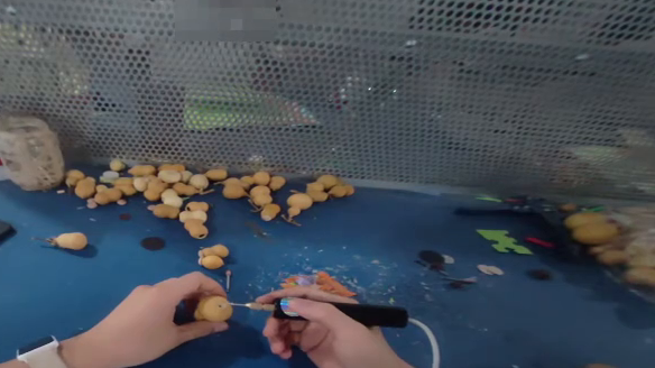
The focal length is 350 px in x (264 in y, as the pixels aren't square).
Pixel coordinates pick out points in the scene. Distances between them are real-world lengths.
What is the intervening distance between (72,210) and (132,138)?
0.207 meters

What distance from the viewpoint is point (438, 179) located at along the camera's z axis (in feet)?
2.455

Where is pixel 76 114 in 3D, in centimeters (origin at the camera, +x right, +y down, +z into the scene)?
(-39.1, -17.0, 54.1)

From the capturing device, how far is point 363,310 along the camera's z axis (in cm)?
29.1

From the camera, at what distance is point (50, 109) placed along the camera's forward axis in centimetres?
52.7

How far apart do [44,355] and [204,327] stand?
0.140 meters

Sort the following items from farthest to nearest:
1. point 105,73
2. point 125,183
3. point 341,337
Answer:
point 105,73 > point 125,183 > point 341,337

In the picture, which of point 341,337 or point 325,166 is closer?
point 341,337

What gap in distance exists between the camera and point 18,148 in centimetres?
38.9

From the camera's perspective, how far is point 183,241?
43.2cm

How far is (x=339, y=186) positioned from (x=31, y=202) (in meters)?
0.483

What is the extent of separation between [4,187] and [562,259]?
83.1 centimetres

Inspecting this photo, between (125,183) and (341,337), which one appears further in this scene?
(125,183)

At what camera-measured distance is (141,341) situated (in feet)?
0.741

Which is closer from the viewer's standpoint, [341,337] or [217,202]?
[341,337]

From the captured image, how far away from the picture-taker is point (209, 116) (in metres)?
0.606

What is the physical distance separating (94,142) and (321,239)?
0.422 meters

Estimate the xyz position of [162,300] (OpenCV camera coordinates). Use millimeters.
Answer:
(-127, 122, 255)

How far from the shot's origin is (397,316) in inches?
11.75

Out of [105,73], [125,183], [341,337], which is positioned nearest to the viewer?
[341,337]

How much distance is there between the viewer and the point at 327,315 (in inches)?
10.64

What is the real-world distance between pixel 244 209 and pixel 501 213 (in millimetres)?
443

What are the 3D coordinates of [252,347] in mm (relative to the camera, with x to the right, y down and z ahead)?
(-56, 203, 307)
